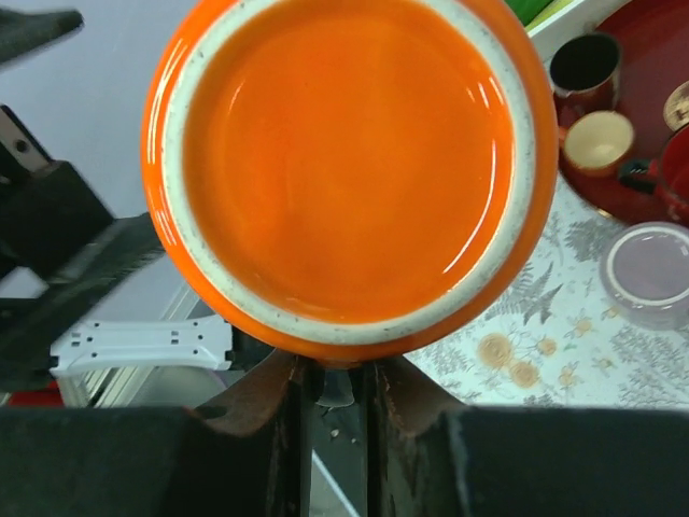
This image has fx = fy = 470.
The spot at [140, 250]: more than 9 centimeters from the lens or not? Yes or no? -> yes
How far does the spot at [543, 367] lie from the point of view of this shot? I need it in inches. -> 19.9
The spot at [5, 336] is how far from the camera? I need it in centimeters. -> 19.6
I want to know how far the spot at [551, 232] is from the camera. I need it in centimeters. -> 53.9
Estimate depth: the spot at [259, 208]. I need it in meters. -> 0.094
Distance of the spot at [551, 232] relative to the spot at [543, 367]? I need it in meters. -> 0.155
